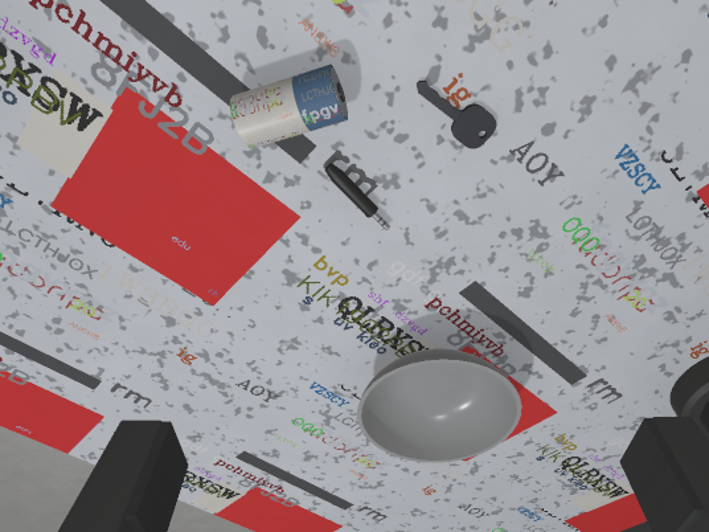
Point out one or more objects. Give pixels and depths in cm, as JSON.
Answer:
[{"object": "plug", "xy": [355, 193], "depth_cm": 25.7}, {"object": "key", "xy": [463, 118], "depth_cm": 23.4}, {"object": "battery", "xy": [289, 107], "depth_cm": 21.4}, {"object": "bowl", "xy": [438, 406], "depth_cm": 36.7}]

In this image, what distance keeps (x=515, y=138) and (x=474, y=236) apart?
0.204ft

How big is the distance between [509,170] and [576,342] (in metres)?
0.15

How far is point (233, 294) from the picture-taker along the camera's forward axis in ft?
1.03

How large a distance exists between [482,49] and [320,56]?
0.08 meters

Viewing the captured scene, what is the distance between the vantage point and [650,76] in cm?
22.1

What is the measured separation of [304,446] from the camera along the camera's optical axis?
41.1 centimetres

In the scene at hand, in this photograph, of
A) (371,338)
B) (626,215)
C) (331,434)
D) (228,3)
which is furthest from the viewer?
(331,434)

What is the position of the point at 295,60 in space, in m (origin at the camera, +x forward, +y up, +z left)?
(0.226, 0.099, 0.028)

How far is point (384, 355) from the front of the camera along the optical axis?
34.1 cm

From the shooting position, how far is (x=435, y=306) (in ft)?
1.02

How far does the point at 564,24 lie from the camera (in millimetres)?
210

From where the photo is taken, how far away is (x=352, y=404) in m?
0.38

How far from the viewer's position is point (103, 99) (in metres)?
0.24

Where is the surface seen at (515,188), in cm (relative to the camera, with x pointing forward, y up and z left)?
(25.9, 4.3, -9.0)

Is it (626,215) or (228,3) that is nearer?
(228,3)

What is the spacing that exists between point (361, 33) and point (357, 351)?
0.21 m

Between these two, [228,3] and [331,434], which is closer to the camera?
[228,3]
